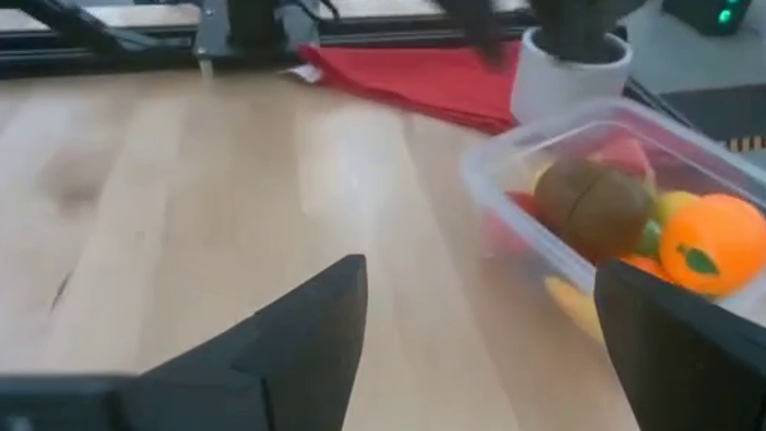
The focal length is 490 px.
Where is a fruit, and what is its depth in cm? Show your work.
Pixel: (594, 201)
Edge pixels: (536, 186), (641, 232)
Size in pixels = √((641 − 536)² + (232 − 186)²) = 115 px
Physical size ≈ 6.5 cm
Depth = focal length × physical size / size in pixels = 490 × 6.5 / 115 = 27.7 cm
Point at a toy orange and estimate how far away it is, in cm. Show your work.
Pixel: (717, 246)
Edge pixels: (680, 210), (749, 278)
Size in pixels = √((749 − 680)² + (278 − 210)²) = 97 px
Physical size ≈ 4.9 cm
Depth = focal length × physical size / size in pixels = 490 × 4.9 / 97 = 24.8 cm
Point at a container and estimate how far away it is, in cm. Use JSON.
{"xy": [697, 168], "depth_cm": 34.3}
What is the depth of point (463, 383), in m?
0.264
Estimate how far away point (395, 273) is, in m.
0.320
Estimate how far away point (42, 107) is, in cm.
43.6
